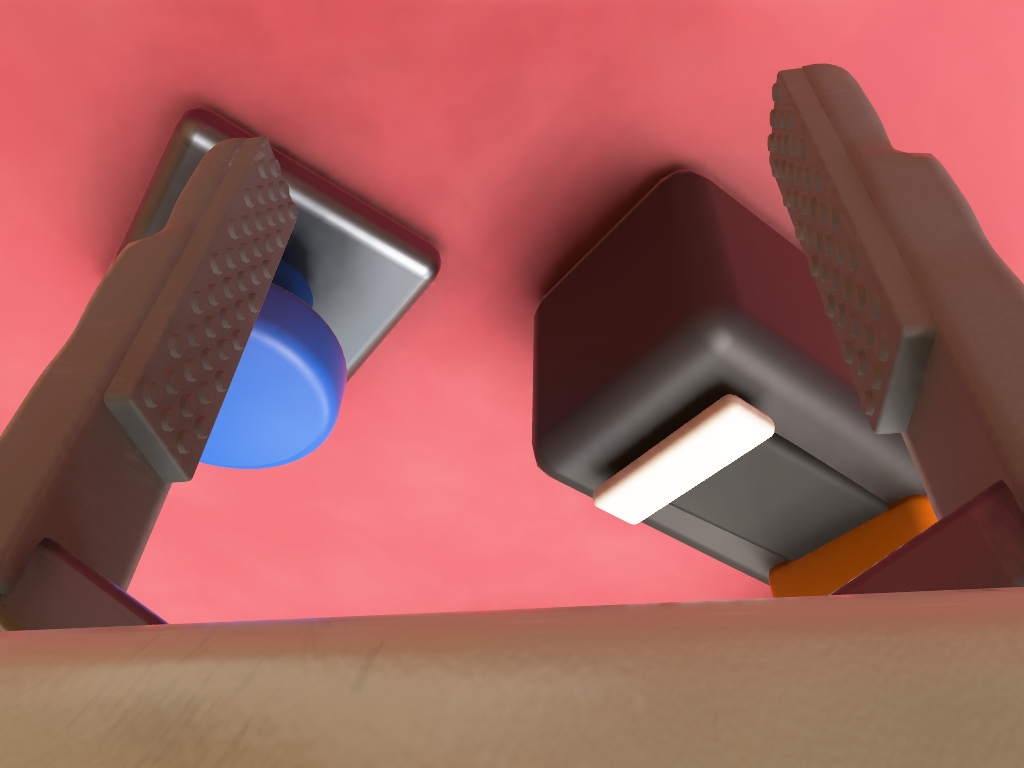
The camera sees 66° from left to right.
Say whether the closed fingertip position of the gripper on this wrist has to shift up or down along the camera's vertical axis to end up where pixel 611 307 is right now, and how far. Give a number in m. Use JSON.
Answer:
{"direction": "down", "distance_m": 0.022}

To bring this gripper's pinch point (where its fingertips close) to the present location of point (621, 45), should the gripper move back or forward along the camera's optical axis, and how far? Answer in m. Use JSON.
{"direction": "forward", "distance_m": 0.034}

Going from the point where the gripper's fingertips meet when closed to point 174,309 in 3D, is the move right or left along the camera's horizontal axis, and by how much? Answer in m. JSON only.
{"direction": "left", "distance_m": 0.043}

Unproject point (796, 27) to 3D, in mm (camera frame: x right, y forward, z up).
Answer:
(58, 160, 73)

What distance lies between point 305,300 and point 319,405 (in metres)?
0.036

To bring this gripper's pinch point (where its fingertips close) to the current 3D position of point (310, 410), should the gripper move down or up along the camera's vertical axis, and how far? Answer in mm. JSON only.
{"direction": "down", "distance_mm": 45}

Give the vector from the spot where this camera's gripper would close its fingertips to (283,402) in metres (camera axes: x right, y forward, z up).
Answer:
(-0.051, 0.042, -0.043)

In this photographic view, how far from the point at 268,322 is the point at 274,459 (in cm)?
4.1

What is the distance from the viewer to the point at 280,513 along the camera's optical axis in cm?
28.7

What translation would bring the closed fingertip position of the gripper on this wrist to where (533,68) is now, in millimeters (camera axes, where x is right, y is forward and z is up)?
(4, 38, 29)

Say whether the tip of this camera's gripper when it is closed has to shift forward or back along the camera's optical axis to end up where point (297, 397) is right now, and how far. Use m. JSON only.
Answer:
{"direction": "forward", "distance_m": 0.040}

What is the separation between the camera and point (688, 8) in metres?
0.158

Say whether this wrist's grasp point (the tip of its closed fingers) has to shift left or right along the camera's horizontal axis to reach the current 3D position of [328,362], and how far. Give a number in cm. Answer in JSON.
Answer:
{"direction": "left", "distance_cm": 4.1}

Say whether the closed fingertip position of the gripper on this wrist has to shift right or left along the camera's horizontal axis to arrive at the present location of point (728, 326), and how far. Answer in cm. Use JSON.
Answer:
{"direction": "right", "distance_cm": 3.8}

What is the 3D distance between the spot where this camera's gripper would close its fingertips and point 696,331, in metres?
0.047

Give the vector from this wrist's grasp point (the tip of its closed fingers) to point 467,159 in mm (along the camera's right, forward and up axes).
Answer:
(-11, 54, 14)

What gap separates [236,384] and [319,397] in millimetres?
18

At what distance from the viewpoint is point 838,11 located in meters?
0.157

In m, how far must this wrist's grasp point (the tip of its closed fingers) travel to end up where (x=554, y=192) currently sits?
0.061

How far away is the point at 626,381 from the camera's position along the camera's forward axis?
0.154m
